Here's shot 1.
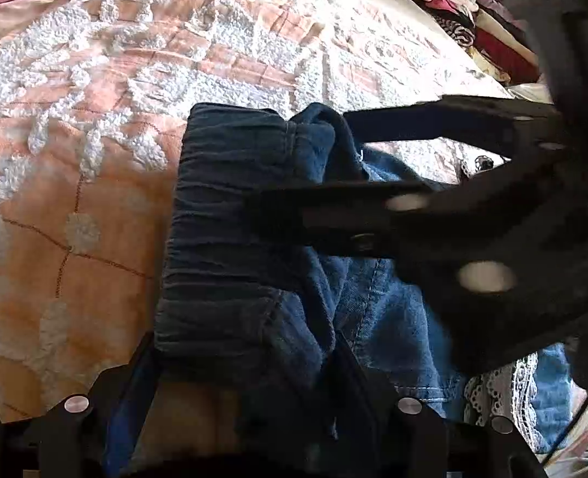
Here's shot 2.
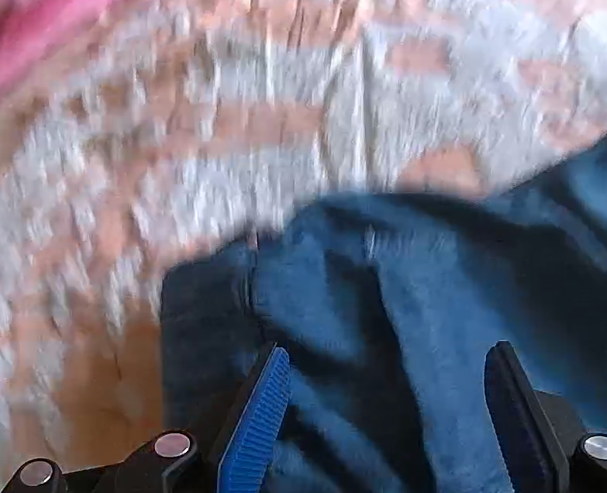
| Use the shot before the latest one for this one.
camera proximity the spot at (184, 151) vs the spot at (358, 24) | The spot at (184, 151). |
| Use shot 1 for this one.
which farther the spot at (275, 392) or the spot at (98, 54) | The spot at (98, 54). |
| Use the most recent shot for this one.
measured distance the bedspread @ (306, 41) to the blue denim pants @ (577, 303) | 267 millimeters. |
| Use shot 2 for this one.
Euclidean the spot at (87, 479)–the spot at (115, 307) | 144 millimeters. |
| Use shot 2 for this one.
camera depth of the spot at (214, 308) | 148 millimeters. |
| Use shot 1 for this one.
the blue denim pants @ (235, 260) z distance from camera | 91 millimeters. |
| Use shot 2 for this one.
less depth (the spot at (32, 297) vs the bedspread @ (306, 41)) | The spot at (32, 297). |
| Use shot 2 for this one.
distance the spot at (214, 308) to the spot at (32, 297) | 141 millimeters. |
